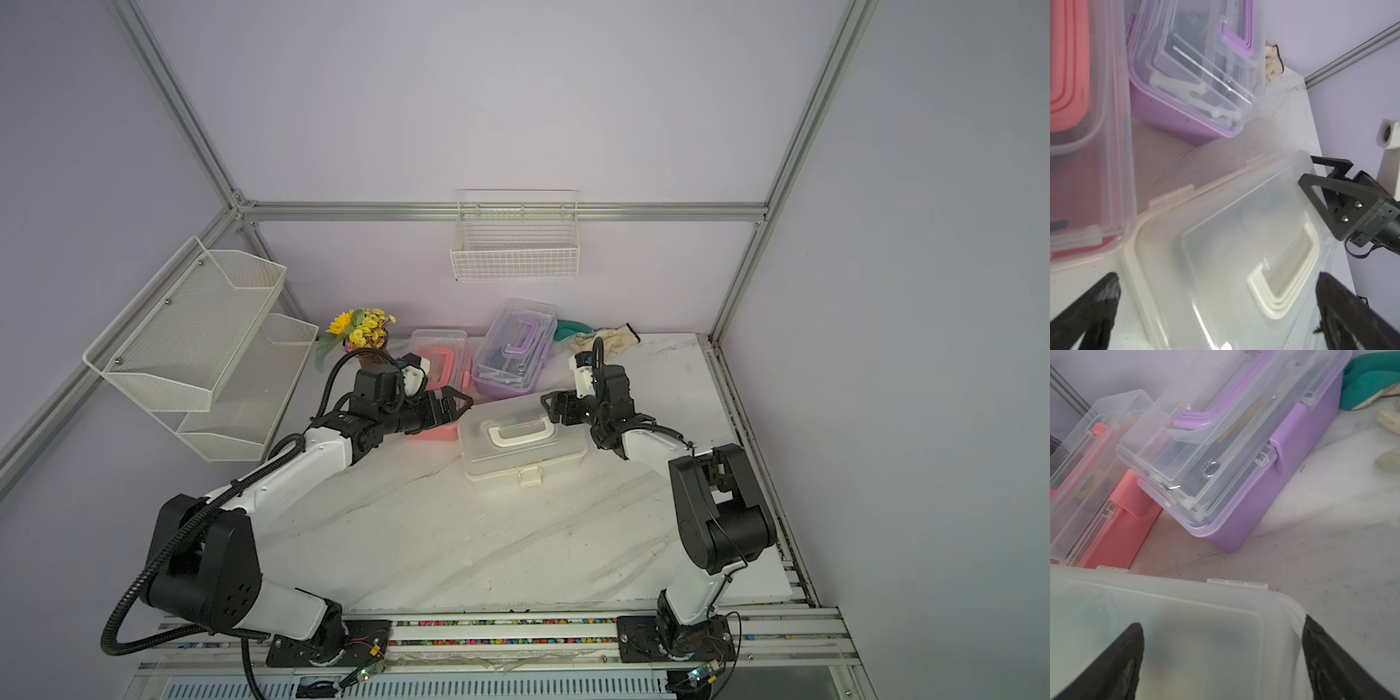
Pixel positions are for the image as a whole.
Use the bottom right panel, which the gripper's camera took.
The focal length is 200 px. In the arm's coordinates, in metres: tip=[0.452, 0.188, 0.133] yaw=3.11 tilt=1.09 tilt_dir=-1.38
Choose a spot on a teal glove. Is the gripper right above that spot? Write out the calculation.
Teal glove: at (1392, 374)
Where the gripper would land: (1270, 647)
Offset right in the picture ≈ 0.189 m
Offset up in the picture ≈ 0.259 m
Picture right, in the arm's axes = (cos(yaw), sin(yaw)) = (cos(3.11), sin(3.11)) = (-1.000, 0.032)
Picture up, in the arm's axes = (-sin(yaw), cos(yaw)) = (-0.032, -1.000)
Move = offset right × picture right + offset up × picture up = 0.189 × (-1.000, 0.032) + 0.259 × (-0.032, -1.000) = (-0.197, -0.253) m
New position = tip + move = (0.452, 0.188) + (-0.197, -0.253) = (0.255, -0.065) m
Distance to move = √((-0.197)² + (-0.253)²) = 0.321 m
Lined up (within 0.02 m)? 0.321 ≥ 0.02, so no
